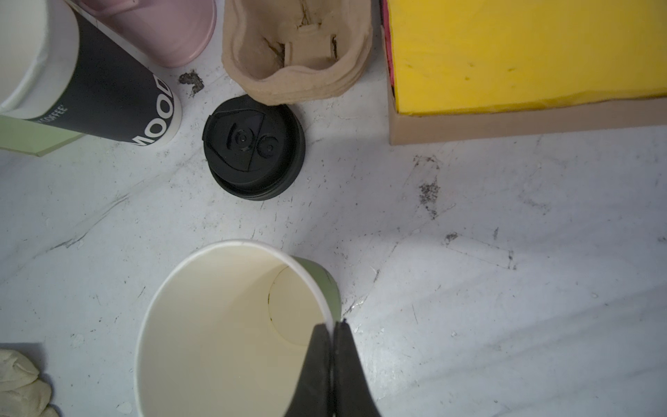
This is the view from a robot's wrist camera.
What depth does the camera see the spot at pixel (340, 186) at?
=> 20.4 cm.
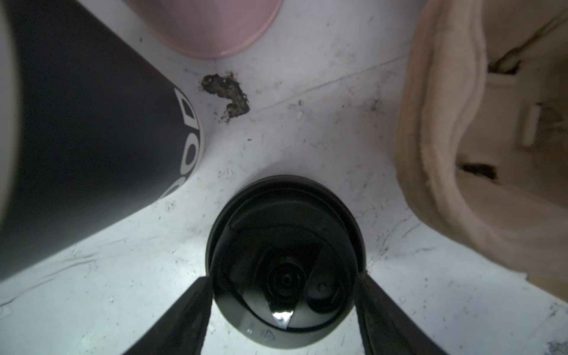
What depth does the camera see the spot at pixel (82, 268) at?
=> 13.0 cm.
